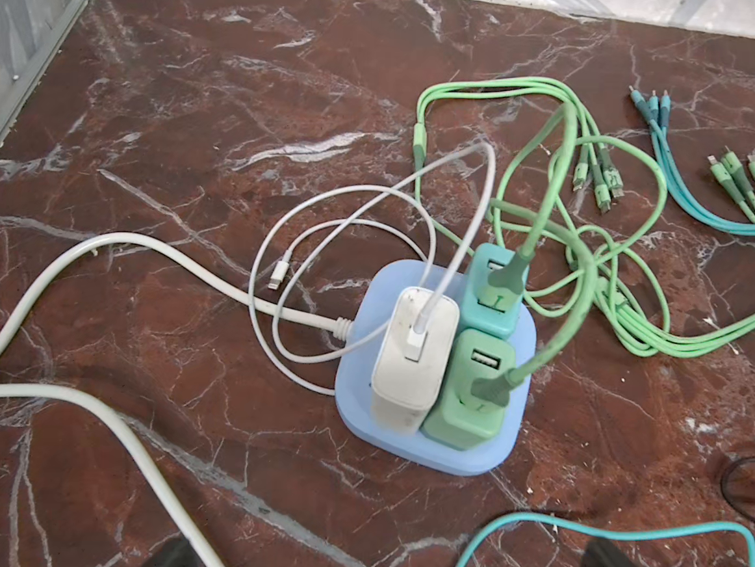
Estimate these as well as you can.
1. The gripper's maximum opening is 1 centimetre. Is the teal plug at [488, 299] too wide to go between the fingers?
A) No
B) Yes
B
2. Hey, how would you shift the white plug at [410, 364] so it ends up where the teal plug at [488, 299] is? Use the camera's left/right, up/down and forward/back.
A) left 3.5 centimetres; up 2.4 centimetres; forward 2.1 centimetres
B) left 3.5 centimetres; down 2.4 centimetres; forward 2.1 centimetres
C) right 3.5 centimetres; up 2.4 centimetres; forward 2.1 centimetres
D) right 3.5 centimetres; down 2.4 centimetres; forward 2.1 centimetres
C
